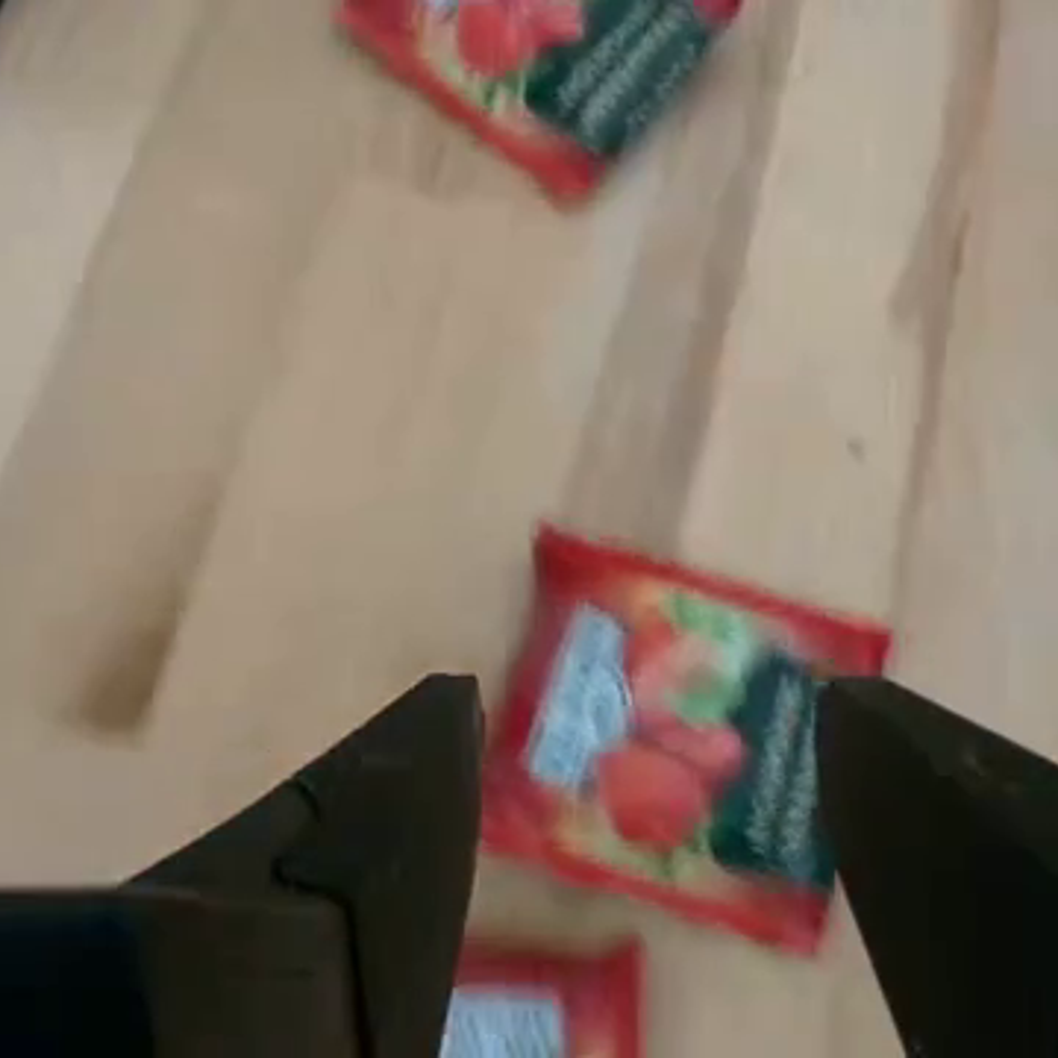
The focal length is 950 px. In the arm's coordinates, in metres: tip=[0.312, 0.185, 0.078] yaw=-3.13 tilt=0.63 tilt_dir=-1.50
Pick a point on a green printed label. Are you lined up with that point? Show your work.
Green printed label: at (774, 783)
Going straight down, the gripper lands at: (629, 736)
Offset right in the image ~ 0.028 m
Offset up in the image ~ -0.009 m
Image right, in the arm's axes = (cos(yaw), sin(yaw)) = (cos(-3.13), sin(-3.13)) = (-1.000, -0.012)
Image up, in the arm's axes = (-sin(yaw), cos(yaw)) = (0.012, -1.000)
Move = offset right * image right + offset up * image up = 0.028 * (-1.000, -0.012) + (-0.009) * (0.012, -1.000) = (-0.028, 0.009) m
New position = tip + move = (0.312, 0.185) + (-0.028, 0.009) = (0.284, 0.194) m
Length of the move = sqrt((-0.028)**2 + 0.009**2) = 0.029 m
Lined up (within 0.02 m)? 0.029 >= 0.02, so no
